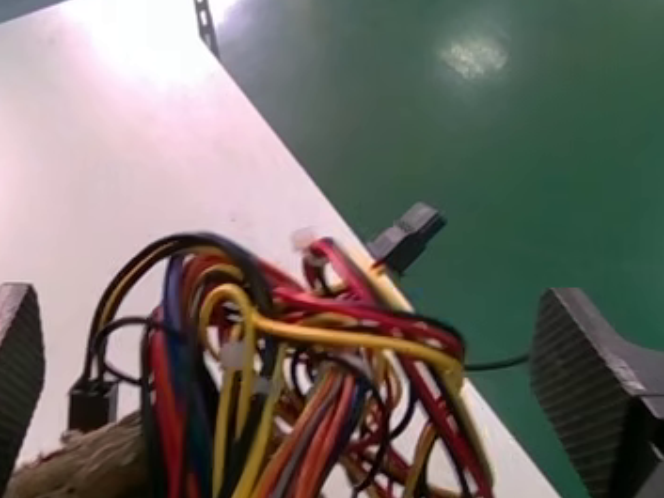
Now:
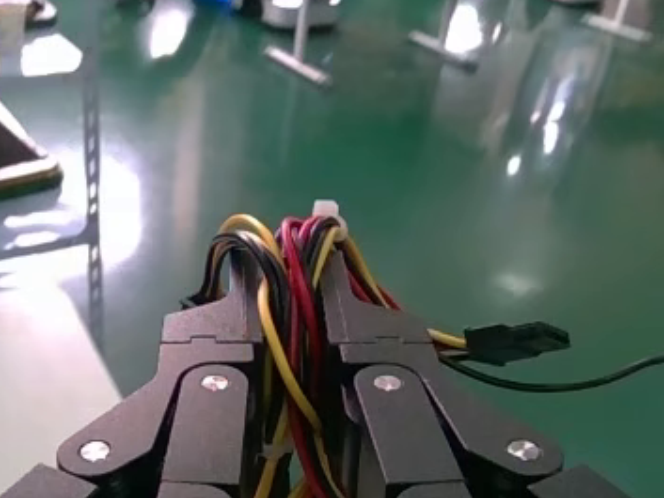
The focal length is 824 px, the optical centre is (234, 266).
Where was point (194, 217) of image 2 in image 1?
out of view
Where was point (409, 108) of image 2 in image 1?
out of view
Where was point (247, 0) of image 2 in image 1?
out of view
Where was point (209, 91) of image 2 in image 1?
out of view
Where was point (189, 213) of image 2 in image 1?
out of view
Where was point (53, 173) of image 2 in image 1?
out of view
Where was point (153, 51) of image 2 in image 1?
out of view
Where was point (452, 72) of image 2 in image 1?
out of view
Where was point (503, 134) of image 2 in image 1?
out of view
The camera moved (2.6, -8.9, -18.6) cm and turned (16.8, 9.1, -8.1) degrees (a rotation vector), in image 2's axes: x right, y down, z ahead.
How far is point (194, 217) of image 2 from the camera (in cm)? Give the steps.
Same point in image 1: out of view, so can't triangulate
Depth ≈ 266.8 cm
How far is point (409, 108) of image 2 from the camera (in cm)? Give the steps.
Same point in image 1: out of view, so can't triangulate
Depth ≈ 371.9 cm
